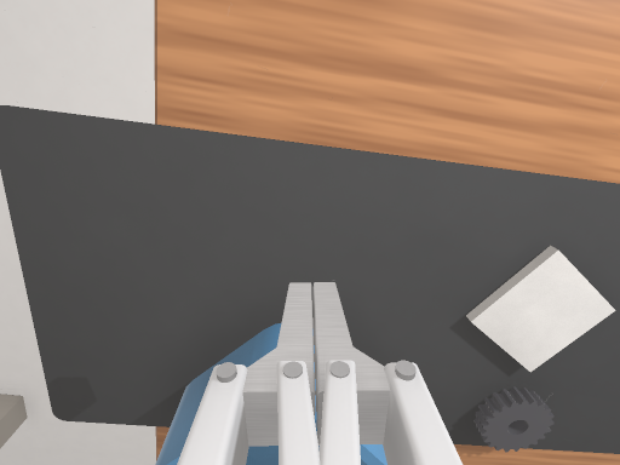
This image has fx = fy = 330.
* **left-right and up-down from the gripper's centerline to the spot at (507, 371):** right: 13.8 cm and down: 10.9 cm
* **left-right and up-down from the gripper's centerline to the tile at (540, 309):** right: 14.2 cm and down: 5.3 cm
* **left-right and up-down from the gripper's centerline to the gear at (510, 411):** right: 13.8 cm and down: 13.2 cm
